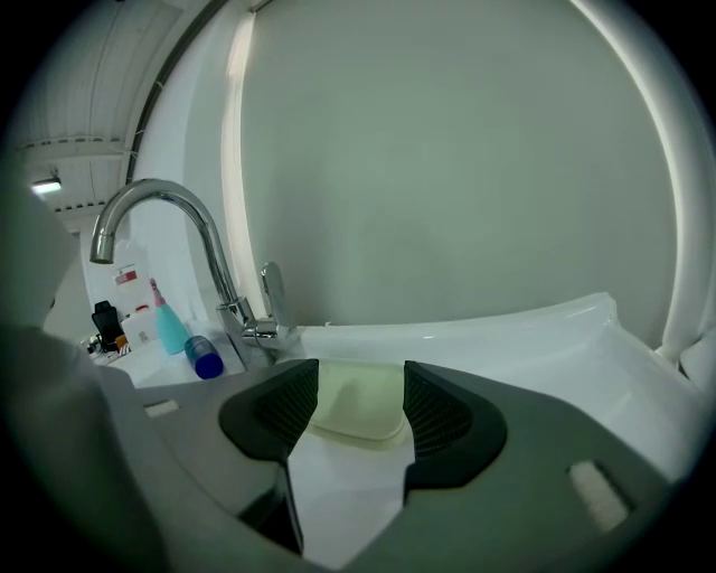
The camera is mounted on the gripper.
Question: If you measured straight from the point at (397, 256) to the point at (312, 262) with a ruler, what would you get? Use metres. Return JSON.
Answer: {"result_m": 0.198}

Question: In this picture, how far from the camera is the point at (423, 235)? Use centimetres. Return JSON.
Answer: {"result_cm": 30.3}

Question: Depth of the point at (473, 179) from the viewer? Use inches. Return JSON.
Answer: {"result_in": 9.7}

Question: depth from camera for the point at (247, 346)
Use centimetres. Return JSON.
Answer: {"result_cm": 19.2}

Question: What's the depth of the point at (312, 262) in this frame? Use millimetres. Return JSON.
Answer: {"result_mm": 392}

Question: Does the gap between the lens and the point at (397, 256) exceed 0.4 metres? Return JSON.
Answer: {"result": false}

